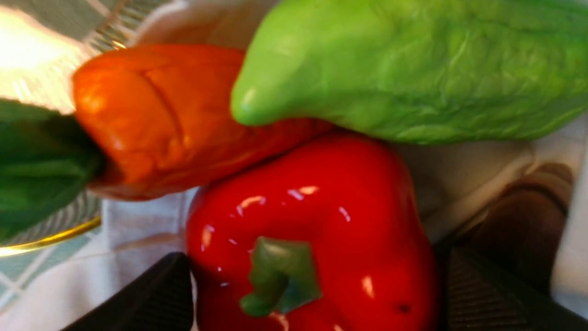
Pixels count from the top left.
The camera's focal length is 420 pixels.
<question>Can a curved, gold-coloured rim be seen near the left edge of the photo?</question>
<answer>Yes, a curved gold-coloured rim is visible at the left.</answer>
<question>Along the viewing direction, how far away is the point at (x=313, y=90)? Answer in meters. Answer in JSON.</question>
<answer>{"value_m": 0.083}</answer>
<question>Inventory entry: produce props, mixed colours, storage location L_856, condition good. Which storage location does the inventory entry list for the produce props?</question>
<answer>L_856</answer>
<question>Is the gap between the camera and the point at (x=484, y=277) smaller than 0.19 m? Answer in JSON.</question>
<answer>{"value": true}</answer>
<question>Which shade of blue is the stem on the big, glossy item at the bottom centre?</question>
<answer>The stem isn't blue; it is green.</answer>
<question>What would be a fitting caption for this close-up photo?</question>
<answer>Colourful vegetables on pale cloth</answer>
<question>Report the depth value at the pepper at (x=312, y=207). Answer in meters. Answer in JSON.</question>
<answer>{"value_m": 0.096}</answer>
